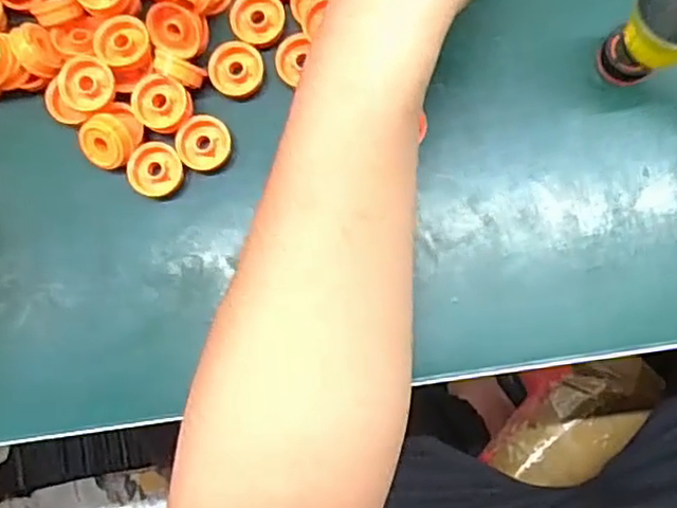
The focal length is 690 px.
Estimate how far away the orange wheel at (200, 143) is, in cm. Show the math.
Edge pixels: (174, 143), (232, 143)
Real span ≈ 2.8 cm
Apparent span = 232 - 174 = 58 px
Depth = focal length × real span / apparent span = 690 × 2.8 / 58 = 33.3 cm
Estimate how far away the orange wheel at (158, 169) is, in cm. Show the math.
Edge pixels: (125, 170), (184, 170)
Real span ≈ 2.8 cm
Apparent span = 184 - 125 = 59 px
Depth = focal length × real span / apparent span = 690 × 2.8 / 59 = 32.7 cm
